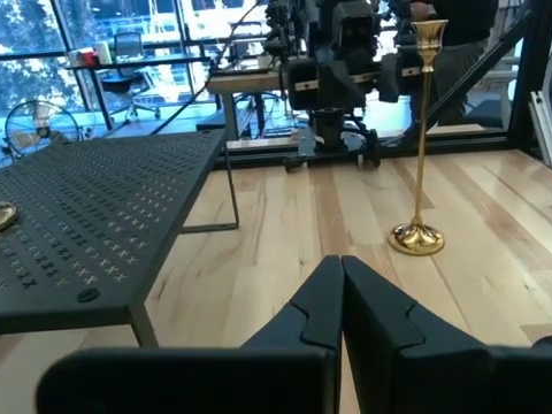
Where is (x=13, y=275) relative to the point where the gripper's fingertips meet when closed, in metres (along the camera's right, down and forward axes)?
(-0.169, 0.019, 0.115)

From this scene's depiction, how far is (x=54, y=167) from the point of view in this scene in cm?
39.8

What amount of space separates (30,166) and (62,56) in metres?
4.256

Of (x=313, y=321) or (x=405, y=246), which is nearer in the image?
(x=313, y=321)

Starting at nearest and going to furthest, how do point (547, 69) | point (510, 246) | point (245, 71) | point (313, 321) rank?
point (313, 321) → point (510, 246) → point (547, 69) → point (245, 71)

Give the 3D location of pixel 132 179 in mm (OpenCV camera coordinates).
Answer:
(-127, -24, 346)

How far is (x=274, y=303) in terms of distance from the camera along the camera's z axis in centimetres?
38.0

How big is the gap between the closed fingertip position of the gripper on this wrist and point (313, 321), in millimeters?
44

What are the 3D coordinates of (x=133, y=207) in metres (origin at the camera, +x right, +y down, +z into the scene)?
(-0.106, 0.001, 0.291)

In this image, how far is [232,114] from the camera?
1976mm

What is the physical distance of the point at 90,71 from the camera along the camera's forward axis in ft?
12.712

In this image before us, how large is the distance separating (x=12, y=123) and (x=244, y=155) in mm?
3873

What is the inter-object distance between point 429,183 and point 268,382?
2.001 ft

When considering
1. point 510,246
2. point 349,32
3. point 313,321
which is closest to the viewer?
point 313,321

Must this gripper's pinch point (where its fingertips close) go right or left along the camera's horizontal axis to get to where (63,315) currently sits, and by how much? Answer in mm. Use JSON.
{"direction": "left", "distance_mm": 122}

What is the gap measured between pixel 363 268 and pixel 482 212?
1.557ft

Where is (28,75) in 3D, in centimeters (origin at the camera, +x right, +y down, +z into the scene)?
(-250.7, -133.8, 399.9)

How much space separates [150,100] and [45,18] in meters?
1.197

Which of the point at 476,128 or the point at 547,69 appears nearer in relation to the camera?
the point at 547,69

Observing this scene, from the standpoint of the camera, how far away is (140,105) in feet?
13.720

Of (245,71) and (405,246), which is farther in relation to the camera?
(245,71)

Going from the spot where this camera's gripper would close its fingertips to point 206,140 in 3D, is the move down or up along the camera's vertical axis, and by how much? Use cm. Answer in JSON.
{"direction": "up", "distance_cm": 9.6}

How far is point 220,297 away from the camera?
0.399 metres

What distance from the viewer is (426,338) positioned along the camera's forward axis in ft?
0.192

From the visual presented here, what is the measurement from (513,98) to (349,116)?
306 millimetres

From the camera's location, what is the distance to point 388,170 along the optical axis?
657mm

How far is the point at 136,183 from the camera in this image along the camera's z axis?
0.336m
